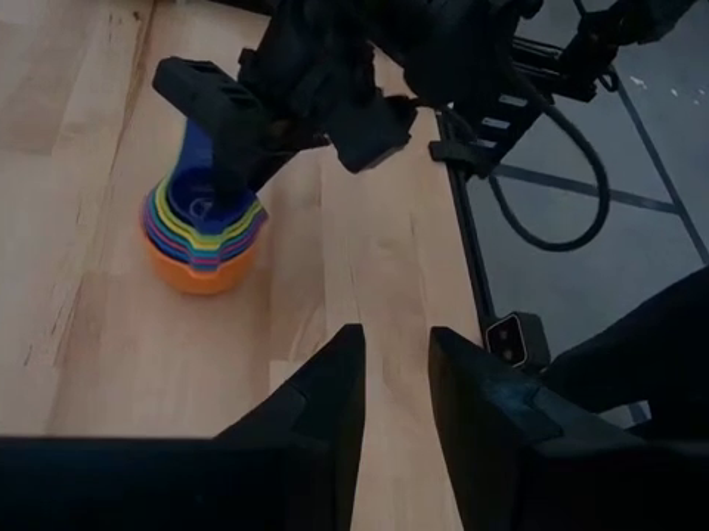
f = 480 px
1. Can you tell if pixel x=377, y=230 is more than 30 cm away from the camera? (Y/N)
Y
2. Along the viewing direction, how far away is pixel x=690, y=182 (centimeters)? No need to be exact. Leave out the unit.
234
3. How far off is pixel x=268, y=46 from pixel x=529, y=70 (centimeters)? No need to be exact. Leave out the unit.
52
